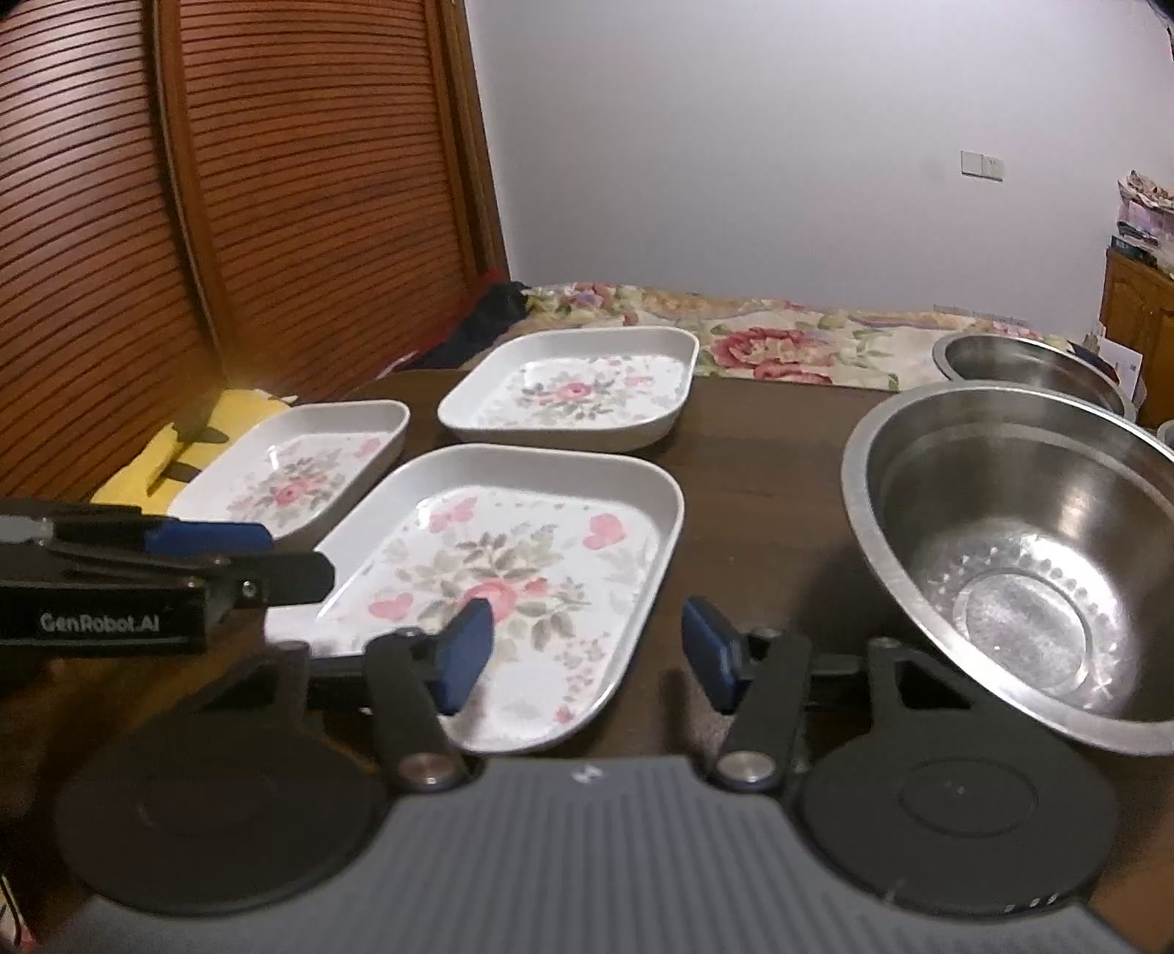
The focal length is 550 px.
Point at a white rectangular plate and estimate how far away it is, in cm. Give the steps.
Position in the image: (580, 389)
Opposite edges: (453, 389), (688, 389)
Size in pixels = 688 − 453 = 235 px
Actual size ≈ 14.1 cm
Depth = focal length × actual size / size in pixels = 550 × 14.1 / 235 = 33.0 cm
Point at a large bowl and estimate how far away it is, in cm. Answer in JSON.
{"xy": [1012, 514], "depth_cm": 17.6}
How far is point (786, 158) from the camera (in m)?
1.551
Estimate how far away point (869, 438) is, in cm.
15.9
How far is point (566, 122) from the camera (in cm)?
175.0
